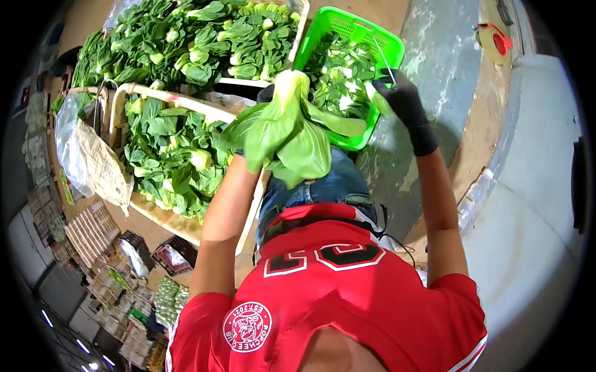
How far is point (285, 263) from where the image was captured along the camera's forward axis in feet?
0.668

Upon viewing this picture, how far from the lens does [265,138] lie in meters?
0.247

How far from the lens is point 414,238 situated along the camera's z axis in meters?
0.505

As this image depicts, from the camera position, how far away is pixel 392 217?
0.617 m

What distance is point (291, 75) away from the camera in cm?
23.0

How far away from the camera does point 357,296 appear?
0.160m

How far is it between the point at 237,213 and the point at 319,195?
19.1cm

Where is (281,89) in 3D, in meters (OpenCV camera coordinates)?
(-0.019, -0.133, 0.239)

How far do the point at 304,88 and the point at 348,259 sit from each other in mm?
231

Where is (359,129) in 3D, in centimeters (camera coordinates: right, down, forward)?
(9.0, -8.0, 25.1)

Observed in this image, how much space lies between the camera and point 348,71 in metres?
0.927

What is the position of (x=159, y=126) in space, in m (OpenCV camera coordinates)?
(-0.410, -0.179, 0.445)

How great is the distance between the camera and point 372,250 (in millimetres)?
209

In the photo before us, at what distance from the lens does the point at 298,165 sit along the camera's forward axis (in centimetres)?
24.7

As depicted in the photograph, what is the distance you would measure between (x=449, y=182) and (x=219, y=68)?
943 mm
